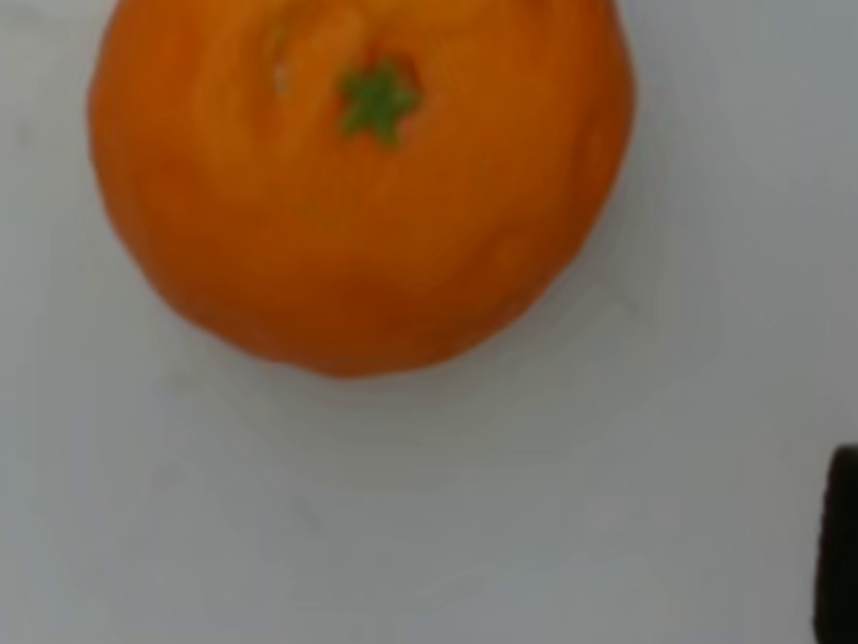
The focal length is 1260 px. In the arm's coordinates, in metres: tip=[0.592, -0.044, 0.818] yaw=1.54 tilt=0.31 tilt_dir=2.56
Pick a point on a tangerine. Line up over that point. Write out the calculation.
Tangerine: at (362, 95)
Going straight down, the gripper lands at: (237, 371)
Gap right in the image ≈ 0.014 m
Gap up in the image ≈ 0.038 m
Image right, in the arm's axes = (cos(yaw), sin(yaw)) = (cos(1.54), sin(1.54)) = (0.031, 1.000)
Image up, in the arm's axes = (-sin(yaw), cos(yaw)) = (-1.000, 0.031)
Move = gap right × image right + gap up × image up = 0.014 × (0.031, 1.000) + 0.038 × (-1.000, 0.031) = (-0.038, 0.015) m
New position = tip + move = (0.592, -0.044) + (-0.038, 0.015) = (0.554, -0.029) m
Length of the move = √((-0.038)² + 0.015²) = 0.041 m
Lined up to begin with (within 0.02 m)? 0.041 ≥ 0.02, so no
